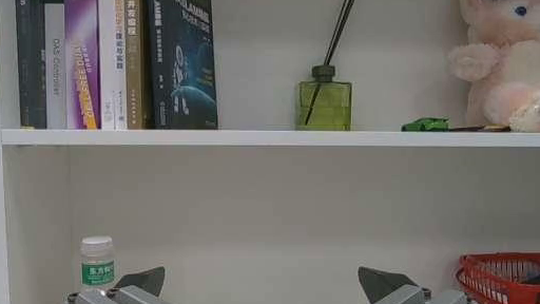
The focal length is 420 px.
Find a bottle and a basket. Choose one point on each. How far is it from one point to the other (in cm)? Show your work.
Bottle: pixel (322, 99), depth ~ 71.9 cm
Basket: pixel (490, 277), depth ~ 68.4 cm
Difference across the image ~ 40.6 cm
Depth difference = 71.9 - 68.4 = 3.5 cm
Total distance = sqrt(difference across the image**2 + depth difference**2) = sqrt(40.6**2 + 3.5**2) = 40.8 cm
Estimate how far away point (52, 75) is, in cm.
55.8
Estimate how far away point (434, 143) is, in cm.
52.7
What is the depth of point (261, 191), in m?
0.761
